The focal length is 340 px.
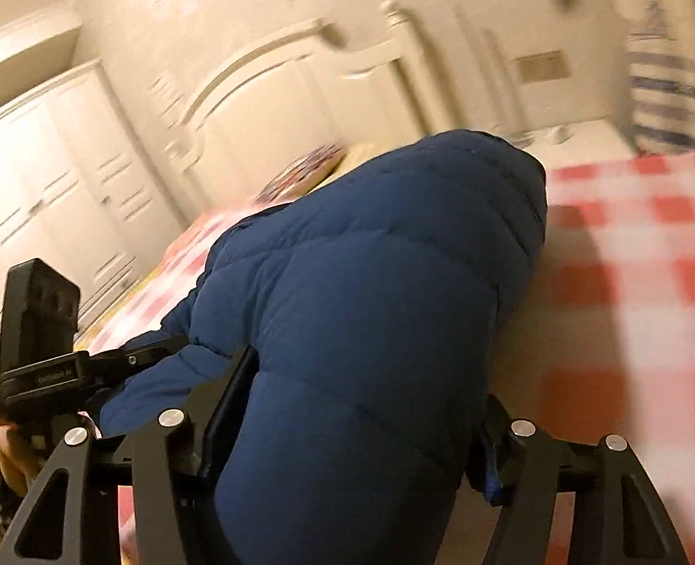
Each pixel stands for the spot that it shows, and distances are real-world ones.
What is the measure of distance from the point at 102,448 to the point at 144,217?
241.3 cm

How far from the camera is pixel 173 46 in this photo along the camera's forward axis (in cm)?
127.3

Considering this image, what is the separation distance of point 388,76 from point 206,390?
116.0 cm

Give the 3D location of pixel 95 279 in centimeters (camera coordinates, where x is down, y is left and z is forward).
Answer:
(-0.5, 165.3, 181.0)

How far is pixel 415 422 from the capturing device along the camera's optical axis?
67mm

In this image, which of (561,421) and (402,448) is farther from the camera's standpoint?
(561,421)

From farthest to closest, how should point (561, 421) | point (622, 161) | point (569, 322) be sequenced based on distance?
point (622, 161), point (569, 322), point (561, 421)

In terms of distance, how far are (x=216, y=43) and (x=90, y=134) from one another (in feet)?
4.11

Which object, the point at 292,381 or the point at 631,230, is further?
the point at 631,230

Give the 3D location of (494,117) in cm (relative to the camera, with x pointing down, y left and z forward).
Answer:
(-53.5, -48.5, 95.6)

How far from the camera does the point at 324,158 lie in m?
1.07

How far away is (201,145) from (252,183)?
36.7cm

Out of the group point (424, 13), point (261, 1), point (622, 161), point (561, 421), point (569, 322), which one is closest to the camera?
point (561, 421)

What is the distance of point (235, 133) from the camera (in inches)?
56.21

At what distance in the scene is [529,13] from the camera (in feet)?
2.21

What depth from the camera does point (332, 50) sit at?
99.7 cm

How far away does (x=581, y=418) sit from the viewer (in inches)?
5.85

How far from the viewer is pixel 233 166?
5.186 ft

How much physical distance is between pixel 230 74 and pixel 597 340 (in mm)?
1528

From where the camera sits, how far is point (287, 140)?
1.35m

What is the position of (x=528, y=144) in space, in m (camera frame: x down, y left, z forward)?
(-0.388, -0.520, 0.827)

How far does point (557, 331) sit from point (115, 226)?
240.9 cm

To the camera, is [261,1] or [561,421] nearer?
[561,421]
